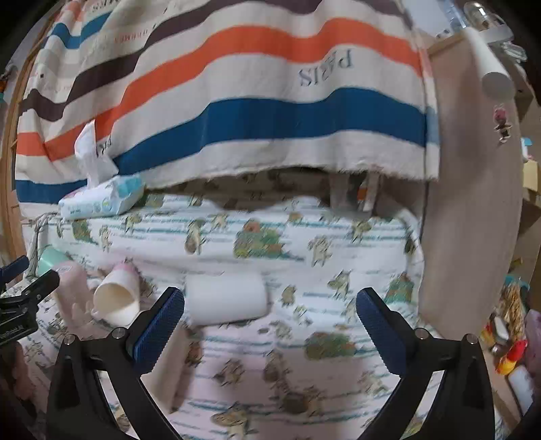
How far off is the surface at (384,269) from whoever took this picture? 342 mm.
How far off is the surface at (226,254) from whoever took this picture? 318 mm.
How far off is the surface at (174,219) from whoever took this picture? 317 mm.
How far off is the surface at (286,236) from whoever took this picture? 320 mm.
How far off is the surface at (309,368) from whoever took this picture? 213 mm.
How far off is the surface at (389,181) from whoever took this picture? 411 mm.
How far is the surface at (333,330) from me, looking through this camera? 287 mm.
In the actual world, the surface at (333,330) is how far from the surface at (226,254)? 209 mm.
